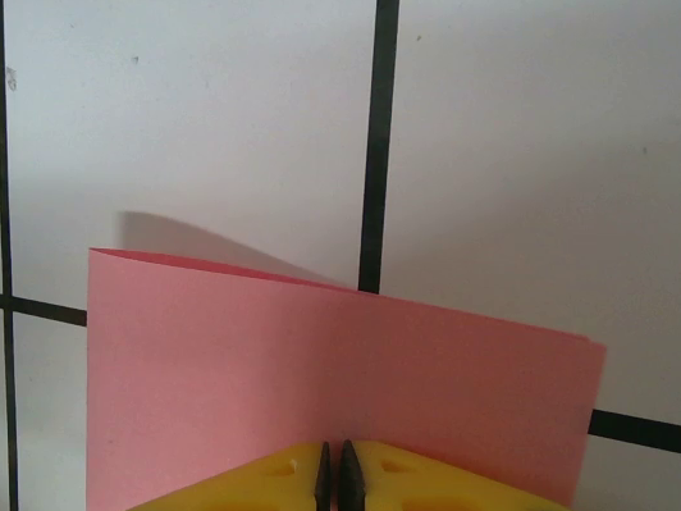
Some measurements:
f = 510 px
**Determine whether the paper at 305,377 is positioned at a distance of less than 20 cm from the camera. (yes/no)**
yes

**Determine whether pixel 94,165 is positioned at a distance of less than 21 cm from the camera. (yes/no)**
yes

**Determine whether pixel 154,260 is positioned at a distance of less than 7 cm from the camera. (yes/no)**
no

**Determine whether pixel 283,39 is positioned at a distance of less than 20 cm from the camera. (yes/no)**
yes

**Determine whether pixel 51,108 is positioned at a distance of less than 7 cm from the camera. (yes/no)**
no

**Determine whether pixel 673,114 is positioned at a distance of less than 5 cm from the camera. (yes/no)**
no

